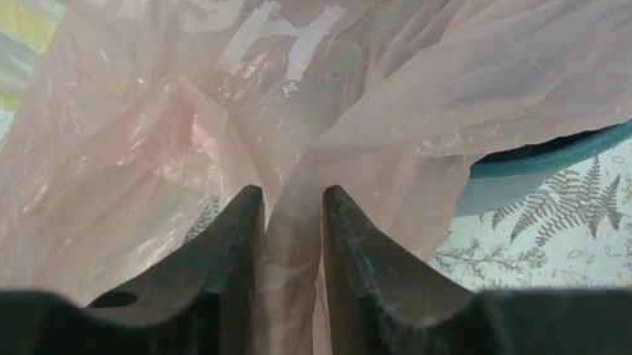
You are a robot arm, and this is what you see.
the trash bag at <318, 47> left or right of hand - Right.
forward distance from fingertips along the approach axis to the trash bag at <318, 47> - 8.5 centimeters.
